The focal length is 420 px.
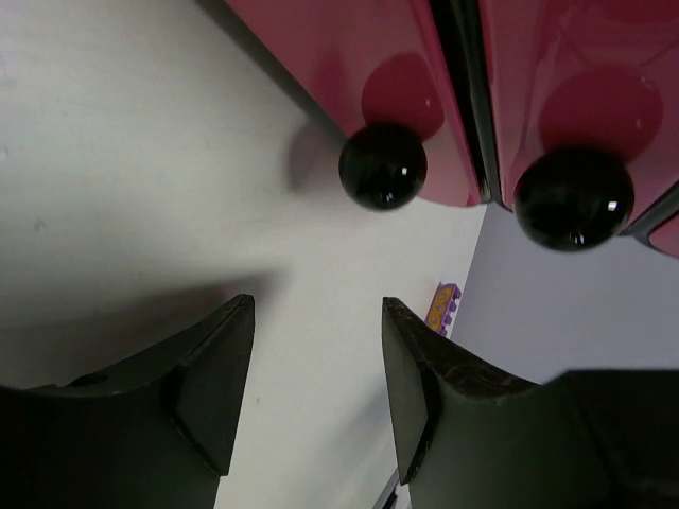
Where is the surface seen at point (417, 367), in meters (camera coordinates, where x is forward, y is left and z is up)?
(0.084, -0.017, -0.022)

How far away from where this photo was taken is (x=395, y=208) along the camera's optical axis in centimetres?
14.9

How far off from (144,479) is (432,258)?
0.366m

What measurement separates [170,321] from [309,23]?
0.301 feet

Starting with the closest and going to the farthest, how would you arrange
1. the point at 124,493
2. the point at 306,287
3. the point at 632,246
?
the point at 124,493
the point at 306,287
the point at 632,246

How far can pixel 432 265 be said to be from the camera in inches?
16.45

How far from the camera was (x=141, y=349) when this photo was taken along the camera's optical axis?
12.1 cm

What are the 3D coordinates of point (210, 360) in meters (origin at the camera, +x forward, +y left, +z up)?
(0.096, 0.028, -0.023)

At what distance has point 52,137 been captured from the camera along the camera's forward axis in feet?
0.273

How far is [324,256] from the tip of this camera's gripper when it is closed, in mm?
59

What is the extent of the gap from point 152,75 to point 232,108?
1.14 inches

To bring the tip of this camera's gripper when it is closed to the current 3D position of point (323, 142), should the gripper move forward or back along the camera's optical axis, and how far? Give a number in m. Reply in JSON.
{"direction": "forward", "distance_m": 0.023}

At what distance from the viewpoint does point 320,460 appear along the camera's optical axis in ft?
0.976

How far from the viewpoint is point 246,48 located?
0.396 feet

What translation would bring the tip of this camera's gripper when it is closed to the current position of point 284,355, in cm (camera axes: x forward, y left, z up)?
(5.1, 1.7, -3.0)

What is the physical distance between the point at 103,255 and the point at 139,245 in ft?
0.033

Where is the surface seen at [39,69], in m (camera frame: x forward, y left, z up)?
(0.078, 0.055, 0.036)

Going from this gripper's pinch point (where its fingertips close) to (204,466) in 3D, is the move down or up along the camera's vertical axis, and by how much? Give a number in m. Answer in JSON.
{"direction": "down", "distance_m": 0.030}

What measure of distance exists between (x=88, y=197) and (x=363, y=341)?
23.2 cm

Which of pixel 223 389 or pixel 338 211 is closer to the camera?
pixel 223 389

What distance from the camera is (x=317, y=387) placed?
250 millimetres

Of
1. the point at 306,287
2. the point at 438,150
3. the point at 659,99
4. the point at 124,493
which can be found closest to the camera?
the point at 124,493

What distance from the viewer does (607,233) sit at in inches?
4.59

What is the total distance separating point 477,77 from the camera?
0.100 m

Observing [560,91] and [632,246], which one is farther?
[632,246]

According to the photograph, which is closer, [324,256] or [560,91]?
[560,91]

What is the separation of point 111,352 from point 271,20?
3.72 inches
